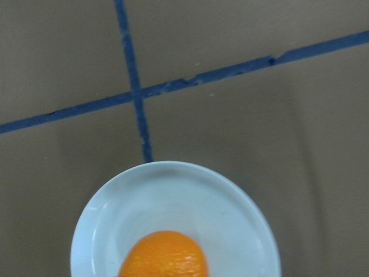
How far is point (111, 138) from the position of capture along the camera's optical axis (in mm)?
266

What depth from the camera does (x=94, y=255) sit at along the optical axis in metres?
0.265

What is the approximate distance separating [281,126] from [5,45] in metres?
0.302

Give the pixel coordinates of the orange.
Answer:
(164, 256)

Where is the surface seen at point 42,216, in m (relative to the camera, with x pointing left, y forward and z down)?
(0.150, 0.281, 0.083)

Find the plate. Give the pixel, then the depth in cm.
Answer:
[172, 196], 24.9 cm

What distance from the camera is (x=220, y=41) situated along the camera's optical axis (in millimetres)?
245

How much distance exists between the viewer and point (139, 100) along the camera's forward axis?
0.261m

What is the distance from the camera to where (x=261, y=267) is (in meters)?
0.229

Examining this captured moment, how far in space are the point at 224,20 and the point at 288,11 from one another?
0.056m

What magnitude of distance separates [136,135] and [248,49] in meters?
0.131

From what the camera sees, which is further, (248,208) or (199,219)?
(199,219)

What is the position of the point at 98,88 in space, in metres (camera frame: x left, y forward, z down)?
(0.087, 0.269, -0.049)

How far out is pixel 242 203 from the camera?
22.6 cm

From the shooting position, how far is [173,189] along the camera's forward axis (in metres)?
0.249

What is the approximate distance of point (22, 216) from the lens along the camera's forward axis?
285 millimetres

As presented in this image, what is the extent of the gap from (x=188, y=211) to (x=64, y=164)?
0.137 meters

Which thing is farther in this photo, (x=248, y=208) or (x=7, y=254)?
(x=7, y=254)

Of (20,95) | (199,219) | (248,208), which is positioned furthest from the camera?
(20,95)
